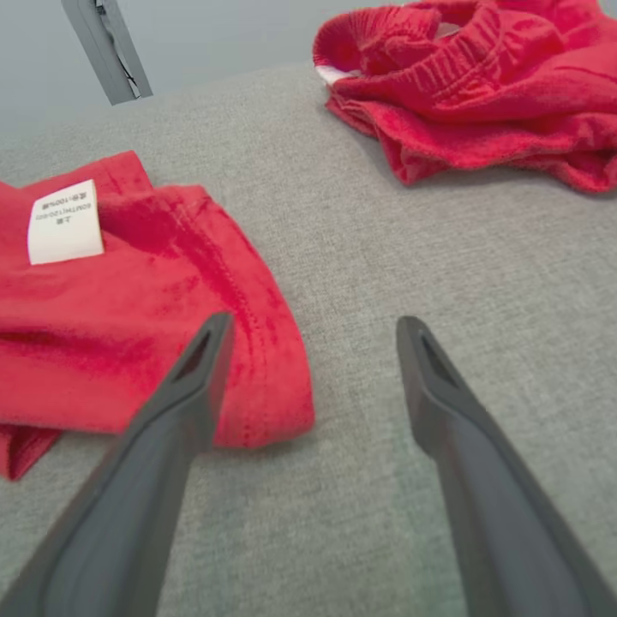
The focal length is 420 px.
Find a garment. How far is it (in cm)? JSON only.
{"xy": [10, 350], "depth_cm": 13.1}
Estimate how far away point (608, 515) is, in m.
0.097
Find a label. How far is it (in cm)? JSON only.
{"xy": [64, 224], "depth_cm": 15.3}
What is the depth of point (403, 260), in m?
0.156
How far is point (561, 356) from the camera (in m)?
0.124
